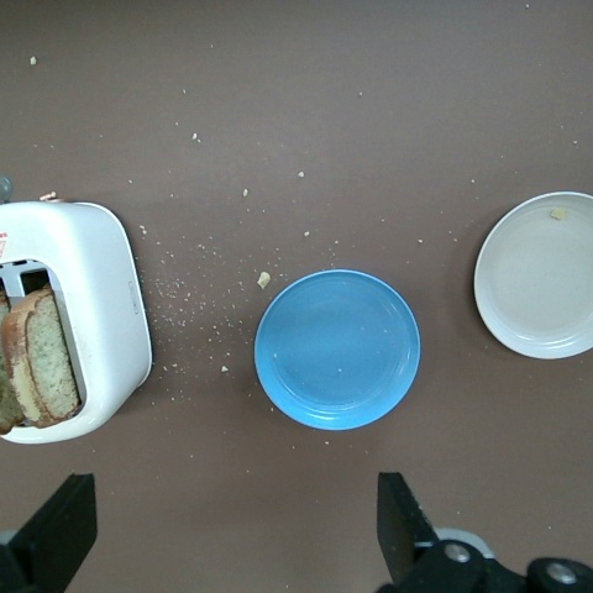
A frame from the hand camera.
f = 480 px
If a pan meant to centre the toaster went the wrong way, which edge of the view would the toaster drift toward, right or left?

left

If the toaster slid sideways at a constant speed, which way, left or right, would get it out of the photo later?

right

